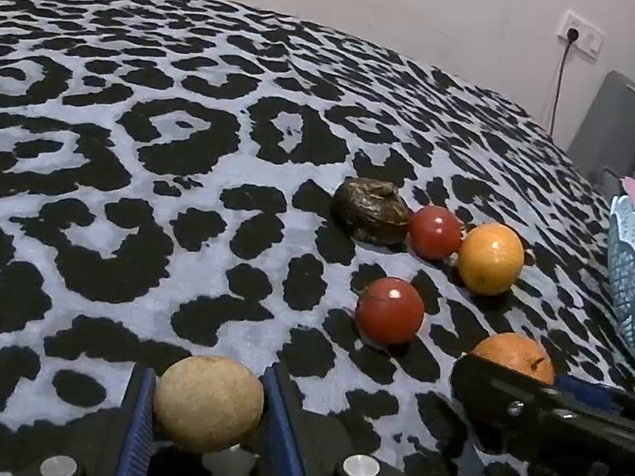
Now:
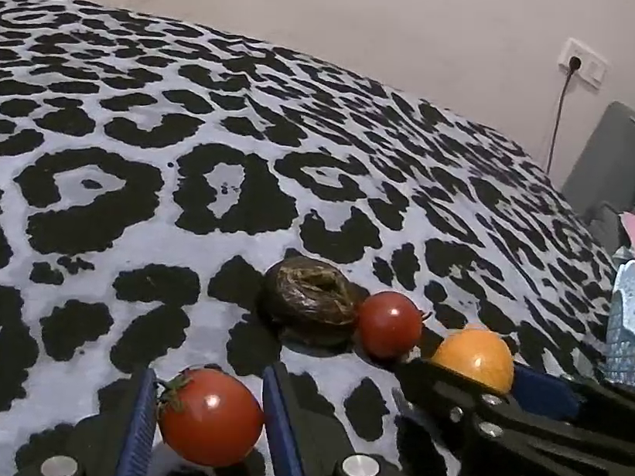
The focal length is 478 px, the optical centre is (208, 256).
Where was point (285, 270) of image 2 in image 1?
[353, 185]
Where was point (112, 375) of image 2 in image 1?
[234, 261]
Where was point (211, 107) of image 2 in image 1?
[262, 69]
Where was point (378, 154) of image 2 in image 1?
[404, 109]
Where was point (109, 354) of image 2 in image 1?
[228, 246]
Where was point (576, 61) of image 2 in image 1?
[574, 32]
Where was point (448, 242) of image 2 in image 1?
[469, 178]
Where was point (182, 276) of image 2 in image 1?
[270, 193]
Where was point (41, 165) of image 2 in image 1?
[136, 111]
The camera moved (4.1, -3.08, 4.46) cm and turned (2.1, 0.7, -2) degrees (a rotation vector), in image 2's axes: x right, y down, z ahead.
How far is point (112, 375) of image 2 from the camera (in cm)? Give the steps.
Same point in image 1: (234, 261)
Lens distortion: small
Corrected for the turn = (234, 261) rotated by (-2.1, -0.7, 2) degrees = (228, 279)
Disparity in x = 228 - 112 = 116 px
Pixels from centre = 228 - 208 = 20 px
Depth = (focal length · move right - pixels from centre · move ahead) / disparity = (478 · 4.1 - 20 · 4.46) / 116 = (1959.8 - 89.2) / 116 = 1870.6 / 116 = 16.1 cm
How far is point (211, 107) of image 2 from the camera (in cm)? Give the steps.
Same point in image 1: (262, 69)
Lens distortion: too large to triangulate
Depth by eye ≈ 31.6 cm
